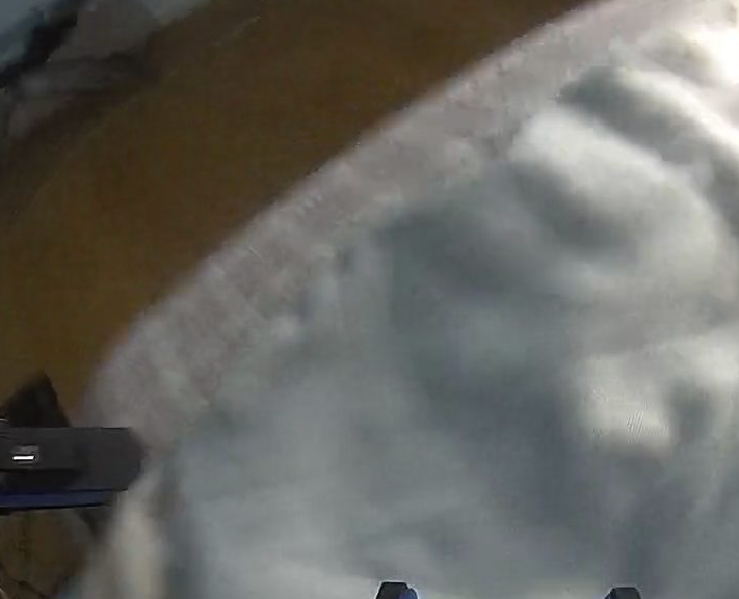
Do you think the surface at x=368, y=50 or the surface at x=647, y=279 is closer to the camera?
1: the surface at x=368, y=50
2: the surface at x=647, y=279
Answer:
2
How far back from the lens is the surface at x=359, y=487?
1: 3.2 in
2: 11.8 in
3: 6.1 in
Answer:
3
What distance separates the surface at x=312, y=590 from the camera?
1: 3.8 in
2: 5.5 in
Answer:
2
Could you estimate how far the surface at x=415, y=234 is from the camera?
1: 4.8 in
2: 8.1 in
3: 13.5 in
Answer:
2
Which object has the greater depth, the surface at x=480, y=105 or the surface at x=191, y=557?
1: the surface at x=191, y=557
2: the surface at x=480, y=105
Answer:
2
How far apart, point to point, are the surface at x=480, y=105 and the surface at x=415, y=234?
1: 10.3 in
2: 4.9 in
Answer:
2
